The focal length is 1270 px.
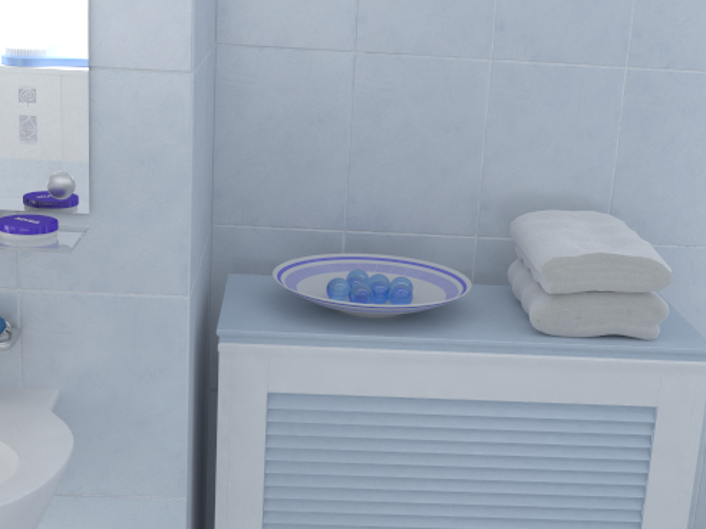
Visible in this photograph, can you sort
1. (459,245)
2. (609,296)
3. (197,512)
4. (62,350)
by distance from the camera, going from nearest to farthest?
(62,350)
(609,296)
(197,512)
(459,245)

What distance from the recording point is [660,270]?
2.06 metres

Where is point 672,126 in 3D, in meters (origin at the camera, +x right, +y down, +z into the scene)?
(0.60, -0.26, 2.41)

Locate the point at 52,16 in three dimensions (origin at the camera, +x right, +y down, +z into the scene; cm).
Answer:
(-42, -35, 181)

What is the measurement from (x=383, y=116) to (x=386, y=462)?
661mm

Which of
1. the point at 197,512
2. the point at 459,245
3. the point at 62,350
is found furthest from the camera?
the point at 459,245

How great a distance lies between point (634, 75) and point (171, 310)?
1.01m

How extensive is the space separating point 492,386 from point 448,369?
0.08 metres

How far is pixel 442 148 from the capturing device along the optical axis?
2.40 metres

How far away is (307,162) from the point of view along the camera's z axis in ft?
7.86

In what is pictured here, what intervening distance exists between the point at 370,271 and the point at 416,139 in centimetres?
27

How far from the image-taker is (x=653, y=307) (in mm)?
2084

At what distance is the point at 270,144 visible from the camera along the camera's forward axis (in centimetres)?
238

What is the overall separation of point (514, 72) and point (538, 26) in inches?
3.6

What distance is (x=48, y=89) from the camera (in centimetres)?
184

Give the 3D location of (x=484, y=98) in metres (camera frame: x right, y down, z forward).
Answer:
(0.24, -0.31, 2.38)

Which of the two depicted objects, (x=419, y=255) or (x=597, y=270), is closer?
(x=597, y=270)

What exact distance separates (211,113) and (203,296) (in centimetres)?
33

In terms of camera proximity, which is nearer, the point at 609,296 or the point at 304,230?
the point at 609,296

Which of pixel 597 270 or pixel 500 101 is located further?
pixel 500 101

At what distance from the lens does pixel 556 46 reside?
2.36 m

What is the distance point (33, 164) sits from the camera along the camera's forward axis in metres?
1.86

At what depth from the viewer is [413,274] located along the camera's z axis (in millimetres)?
2317
